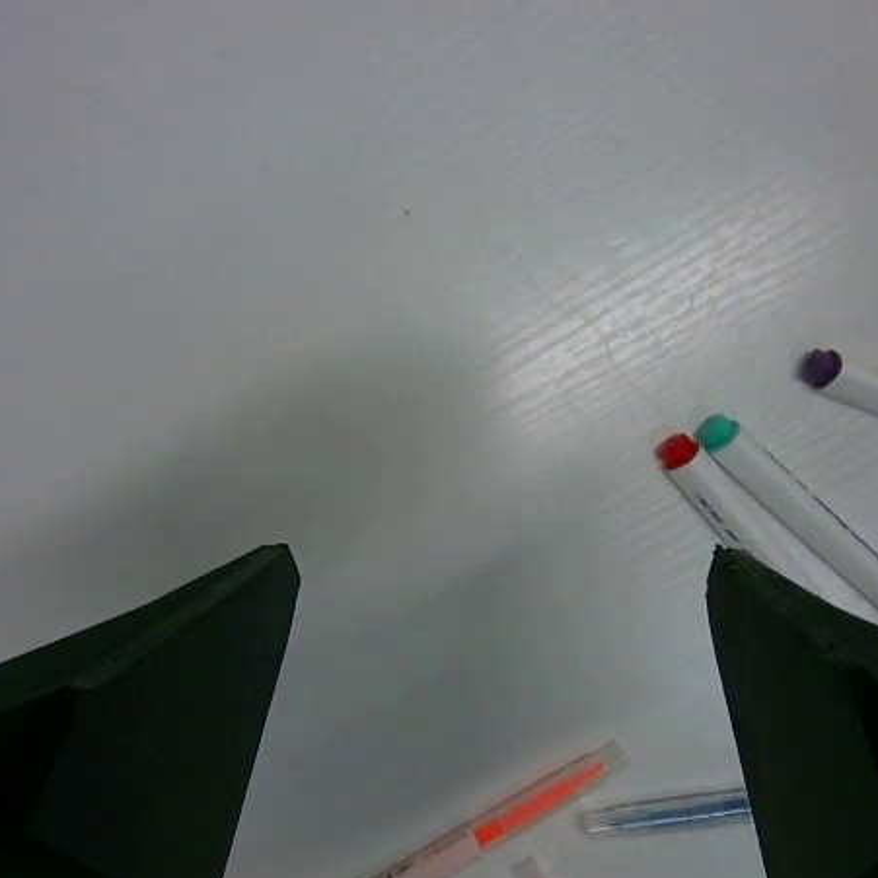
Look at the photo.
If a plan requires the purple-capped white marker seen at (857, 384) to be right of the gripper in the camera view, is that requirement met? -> yes
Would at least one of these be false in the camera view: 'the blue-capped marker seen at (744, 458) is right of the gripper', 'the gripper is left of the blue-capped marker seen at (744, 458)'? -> no
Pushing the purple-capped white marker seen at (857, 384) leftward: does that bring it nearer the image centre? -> yes
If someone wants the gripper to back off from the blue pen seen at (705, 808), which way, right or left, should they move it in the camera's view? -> left
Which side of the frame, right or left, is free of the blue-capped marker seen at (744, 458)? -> left
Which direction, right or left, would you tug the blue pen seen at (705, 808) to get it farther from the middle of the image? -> right
